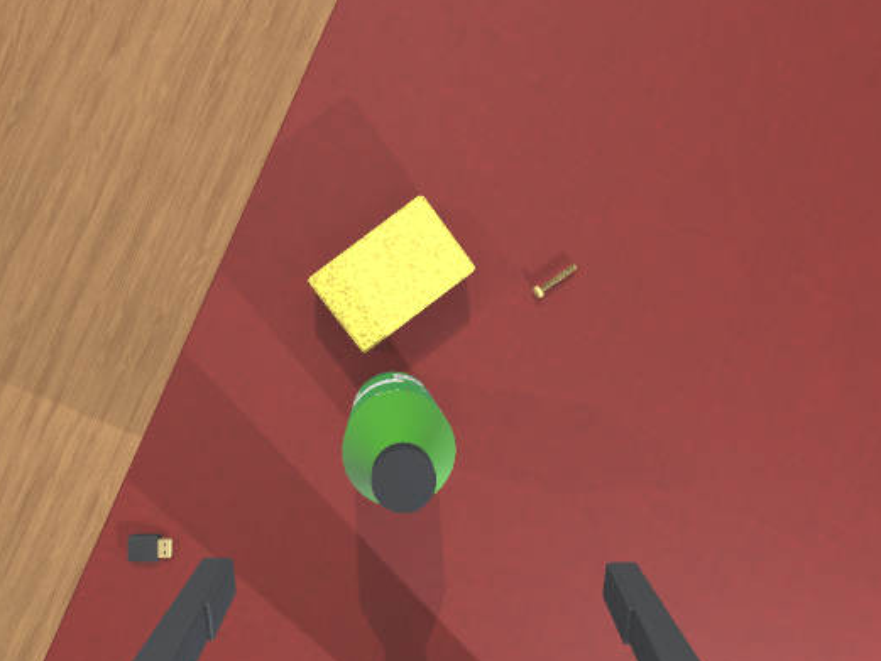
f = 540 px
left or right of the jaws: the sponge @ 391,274 Left.
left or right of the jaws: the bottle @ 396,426 Left.
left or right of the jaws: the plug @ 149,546 Left.
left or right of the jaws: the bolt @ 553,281 Right.
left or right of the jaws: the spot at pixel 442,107 Right.
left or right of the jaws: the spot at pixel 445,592 Right.
